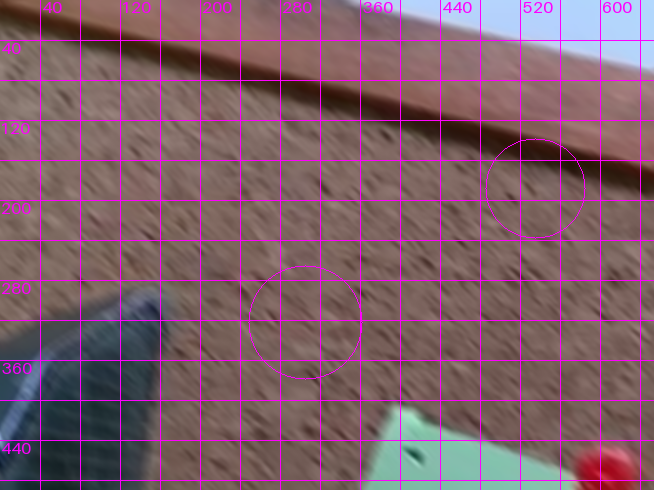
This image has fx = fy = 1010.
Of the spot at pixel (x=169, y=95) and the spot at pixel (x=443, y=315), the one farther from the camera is the spot at pixel (x=169, y=95).
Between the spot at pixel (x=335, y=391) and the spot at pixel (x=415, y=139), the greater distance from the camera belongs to the spot at pixel (x=415, y=139).
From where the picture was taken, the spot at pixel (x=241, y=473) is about 4.9 inches away.
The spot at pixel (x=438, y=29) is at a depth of 6.3 inches.
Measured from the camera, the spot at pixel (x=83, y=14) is 6.6 inches away.
